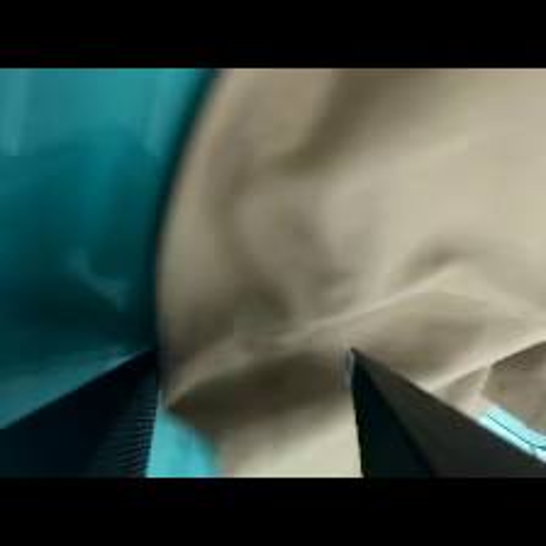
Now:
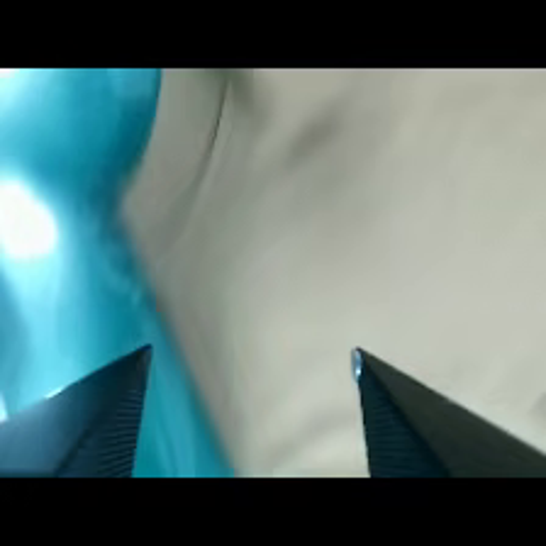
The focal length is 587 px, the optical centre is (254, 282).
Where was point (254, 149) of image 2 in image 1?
out of view
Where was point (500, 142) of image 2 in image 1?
out of view
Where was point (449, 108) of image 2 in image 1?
out of view
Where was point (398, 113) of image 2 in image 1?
out of view
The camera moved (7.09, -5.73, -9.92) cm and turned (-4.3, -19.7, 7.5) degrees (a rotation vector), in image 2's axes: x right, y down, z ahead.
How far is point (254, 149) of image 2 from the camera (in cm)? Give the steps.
Same point in image 1: out of view, so can't triangulate
Depth by eye ≈ 25.4 cm
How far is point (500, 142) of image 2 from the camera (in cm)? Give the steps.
Same point in image 1: out of view, so can't triangulate
Depth by eye ≈ 28.7 cm
